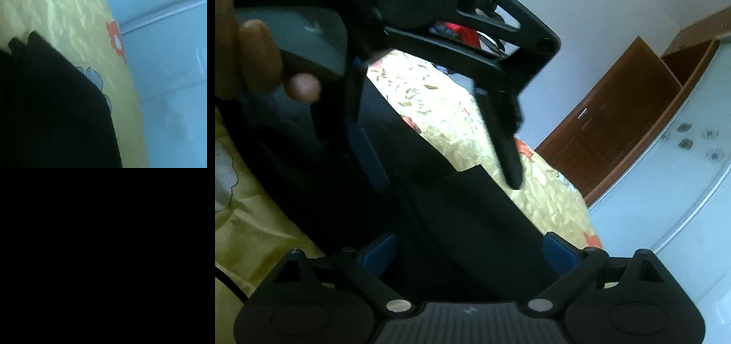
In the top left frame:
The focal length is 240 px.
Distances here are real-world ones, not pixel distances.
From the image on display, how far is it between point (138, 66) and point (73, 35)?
544 mm

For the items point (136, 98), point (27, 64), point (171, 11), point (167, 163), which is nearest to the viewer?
point (27, 64)

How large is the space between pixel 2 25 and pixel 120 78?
0.271 meters

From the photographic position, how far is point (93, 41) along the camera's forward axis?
37.6 cm

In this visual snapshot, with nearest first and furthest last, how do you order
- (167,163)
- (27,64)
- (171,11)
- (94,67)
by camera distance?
(27,64) → (94,67) → (167,163) → (171,11)

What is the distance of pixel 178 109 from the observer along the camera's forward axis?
74.3 cm

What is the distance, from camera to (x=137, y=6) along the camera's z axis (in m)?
0.927

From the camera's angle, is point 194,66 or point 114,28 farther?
point 194,66

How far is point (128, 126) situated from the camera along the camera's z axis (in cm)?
39.6

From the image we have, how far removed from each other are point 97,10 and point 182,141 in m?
0.490

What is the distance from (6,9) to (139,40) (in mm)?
702

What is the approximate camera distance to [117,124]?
0.355 metres

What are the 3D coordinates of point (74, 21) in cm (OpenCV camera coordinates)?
(-4.1, -9.3, 34.2)

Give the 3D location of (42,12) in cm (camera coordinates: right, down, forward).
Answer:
(-6.9, -8.7, 27.0)

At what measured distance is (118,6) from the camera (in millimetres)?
972

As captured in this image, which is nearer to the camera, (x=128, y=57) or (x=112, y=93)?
(x=112, y=93)

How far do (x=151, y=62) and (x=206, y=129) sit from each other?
0.959 ft

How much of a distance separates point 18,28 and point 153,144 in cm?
63.8

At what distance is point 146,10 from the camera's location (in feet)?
2.952

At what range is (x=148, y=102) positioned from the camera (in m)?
0.791

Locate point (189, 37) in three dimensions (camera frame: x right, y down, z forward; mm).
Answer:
(299, -169, 785)

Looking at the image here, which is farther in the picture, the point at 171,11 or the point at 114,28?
the point at 171,11

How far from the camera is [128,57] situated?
86.8 centimetres
